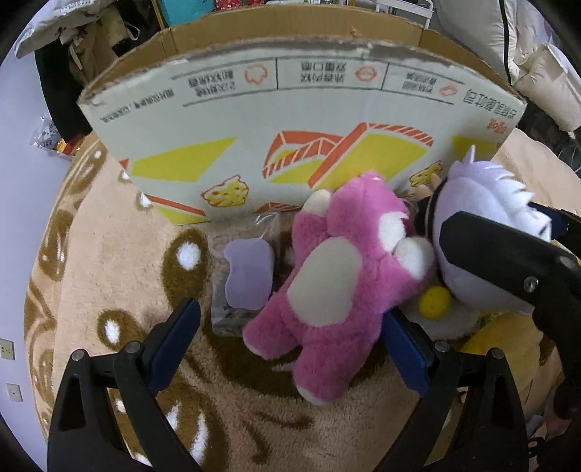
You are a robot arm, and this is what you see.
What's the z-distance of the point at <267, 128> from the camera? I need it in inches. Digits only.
3.3
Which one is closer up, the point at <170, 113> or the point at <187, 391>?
point at <170, 113>
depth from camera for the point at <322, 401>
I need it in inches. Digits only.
3.1
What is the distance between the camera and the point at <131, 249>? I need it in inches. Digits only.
5.7
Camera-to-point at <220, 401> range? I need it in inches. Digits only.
4.3
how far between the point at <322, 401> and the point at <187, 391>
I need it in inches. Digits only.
3.6
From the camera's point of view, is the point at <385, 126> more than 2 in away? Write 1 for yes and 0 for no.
1
